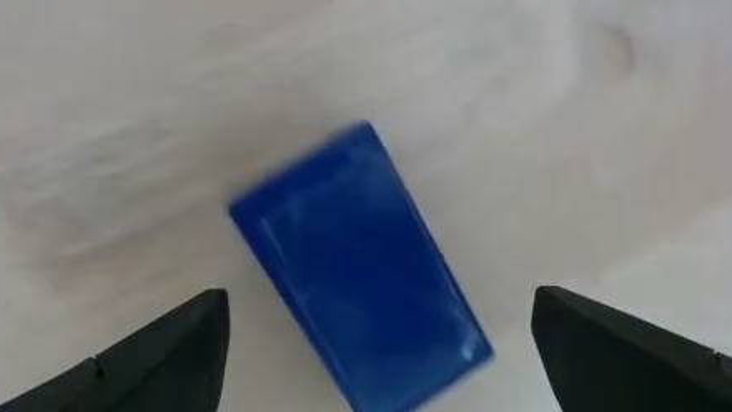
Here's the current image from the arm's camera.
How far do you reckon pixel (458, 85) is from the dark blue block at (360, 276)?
~52 millimetres
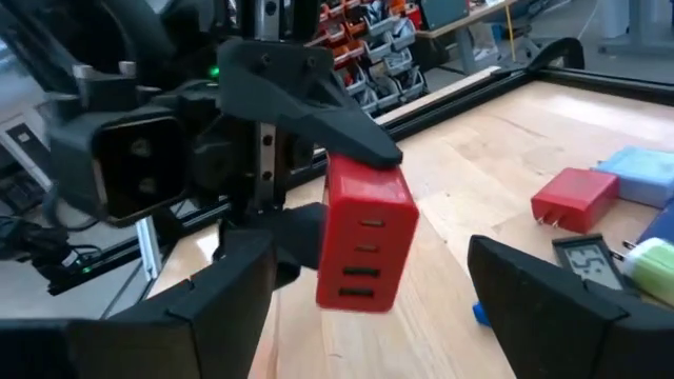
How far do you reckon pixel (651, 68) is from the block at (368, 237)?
~2941 millimetres
